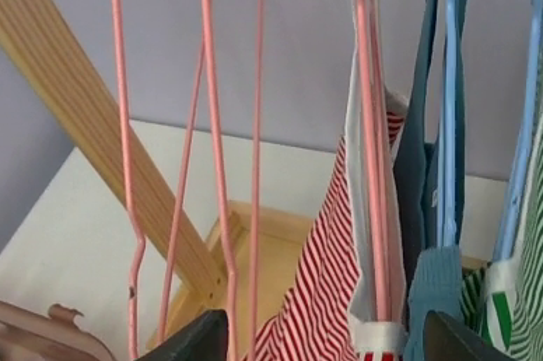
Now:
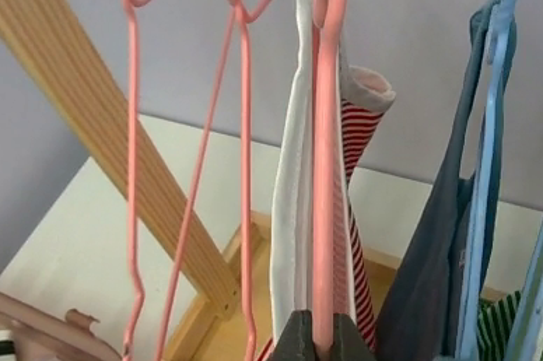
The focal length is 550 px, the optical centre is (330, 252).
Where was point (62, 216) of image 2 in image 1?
[40, 221]
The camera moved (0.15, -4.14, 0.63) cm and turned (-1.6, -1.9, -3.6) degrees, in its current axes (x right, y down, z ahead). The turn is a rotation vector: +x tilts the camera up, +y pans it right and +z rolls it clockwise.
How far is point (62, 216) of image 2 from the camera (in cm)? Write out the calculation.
Same point in image 1: (40, 221)
Lens distortion: small
Corrected for the turn = (40, 221) rotated by (1.6, 1.9, 3.6) degrees = (65, 189)
Parallax in y = 189 − 216 = -27 px
Pixels from centre = 189 − 252 = -63 px
Depth = (focal length × move down − pixels from centre × move ahead) / parallax = (550 × (-4.14) − (-63) × 0.63) / (-27) = (-2277 − (-39.69)) / (-27) = -2237.31 / (-27) = 82.9 cm
